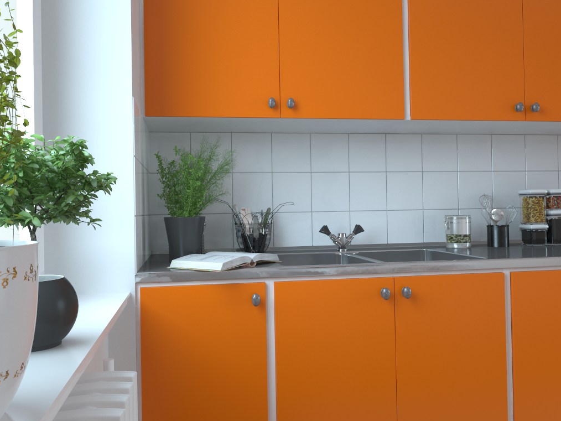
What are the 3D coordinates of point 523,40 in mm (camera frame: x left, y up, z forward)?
(-1041, 730, 2128)

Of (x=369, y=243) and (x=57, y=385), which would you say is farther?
(x=369, y=243)

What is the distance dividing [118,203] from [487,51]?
1.63m

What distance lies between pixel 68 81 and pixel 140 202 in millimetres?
458

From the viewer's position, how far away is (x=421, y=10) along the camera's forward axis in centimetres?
204

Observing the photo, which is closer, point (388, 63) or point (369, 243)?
point (388, 63)

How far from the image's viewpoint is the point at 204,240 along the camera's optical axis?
2217 mm

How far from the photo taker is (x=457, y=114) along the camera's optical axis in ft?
6.78

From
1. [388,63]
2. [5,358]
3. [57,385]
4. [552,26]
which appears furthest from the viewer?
[552,26]

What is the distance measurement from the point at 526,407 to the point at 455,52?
54.9 inches

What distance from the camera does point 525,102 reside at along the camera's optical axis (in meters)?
2.13

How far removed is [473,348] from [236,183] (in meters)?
1.18

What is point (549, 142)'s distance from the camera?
2.56m

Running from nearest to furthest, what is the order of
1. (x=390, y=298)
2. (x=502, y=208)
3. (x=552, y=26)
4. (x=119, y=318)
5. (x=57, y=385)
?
1. (x=57, y=385)
2. (x=119, y=318)
3. (x=390, y=298)
4. (x=552, y=26)
5. (x=502, y=208)

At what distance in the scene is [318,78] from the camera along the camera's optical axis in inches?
76.8

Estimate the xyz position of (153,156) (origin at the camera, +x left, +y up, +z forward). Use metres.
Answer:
(0.57, 0.24, 2.18)

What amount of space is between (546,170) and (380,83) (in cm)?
114

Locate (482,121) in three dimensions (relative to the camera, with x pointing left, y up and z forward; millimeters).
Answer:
(-858, 380, 2113)

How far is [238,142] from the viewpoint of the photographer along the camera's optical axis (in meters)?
2.25

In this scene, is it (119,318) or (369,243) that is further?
(369,243)

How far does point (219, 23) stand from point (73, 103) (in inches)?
27.0

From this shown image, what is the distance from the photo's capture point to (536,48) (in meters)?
2.14

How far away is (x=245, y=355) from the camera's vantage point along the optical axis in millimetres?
1577
